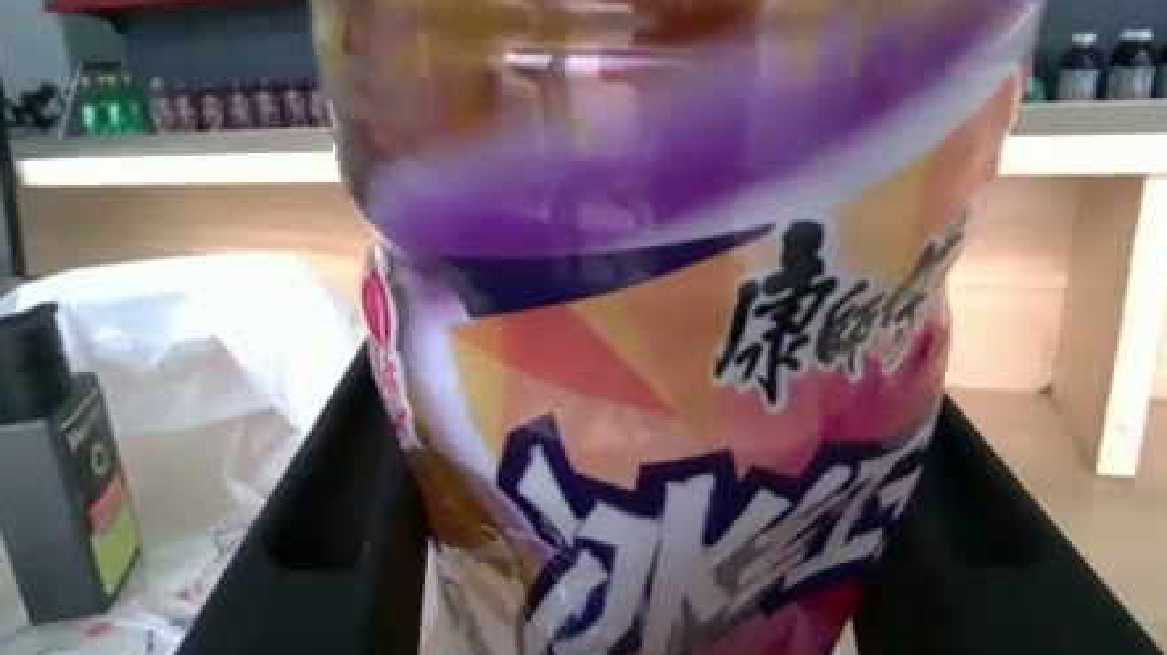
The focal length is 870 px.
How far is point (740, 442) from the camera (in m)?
0.079
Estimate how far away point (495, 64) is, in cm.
6.6
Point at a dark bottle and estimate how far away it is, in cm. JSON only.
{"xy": [46, 445], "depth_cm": 40.3}
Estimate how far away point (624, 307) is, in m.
0.073
